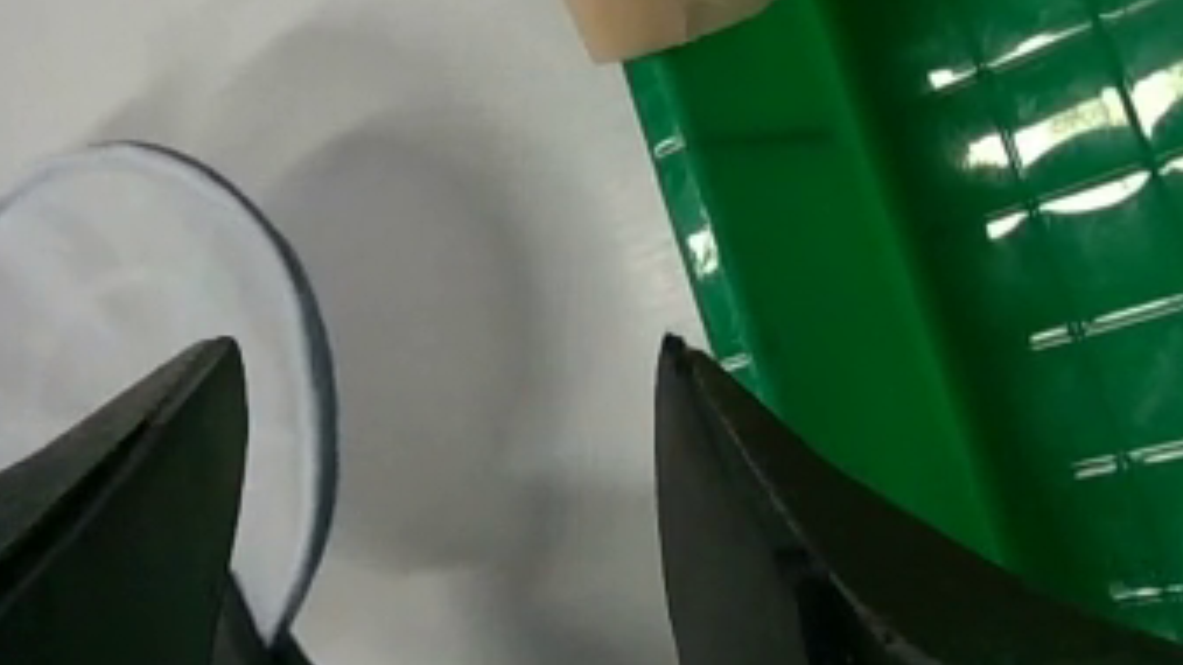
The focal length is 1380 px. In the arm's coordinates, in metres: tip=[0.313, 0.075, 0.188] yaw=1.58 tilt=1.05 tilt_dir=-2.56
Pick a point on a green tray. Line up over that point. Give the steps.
Green tray: at (1132, 190)
Where the gripper would land: (1088, 257)
Gap right in the image ≈ 0.009 m
Gap up in the image ≈ 0.014 m
Image right, in the arm's axes = (cos(yaw), sin(yaw)) = (cos(1.58), sin(1.58)) = (-0.009, 1.000)
Image up, in the arm's axes = (-sin(yaw), cos(yaw)) = (-1.000, -0.009)
Move = gap right × image right + gap up × image up = 0.009 × (-0.009, 1.000) + 0.014 × (-1.000, -0.009) = (-0.014, 0.009) m
Goal = tip + move = (0.313, 0.075) + (-0.014, 0.009) = (0.299, 0.084) m
Distance to move = √((-0.014)² + 0.009²) = 0.017 m
Lined up before moving (within 0.02 m)? 0.017 < 0.02, so yes
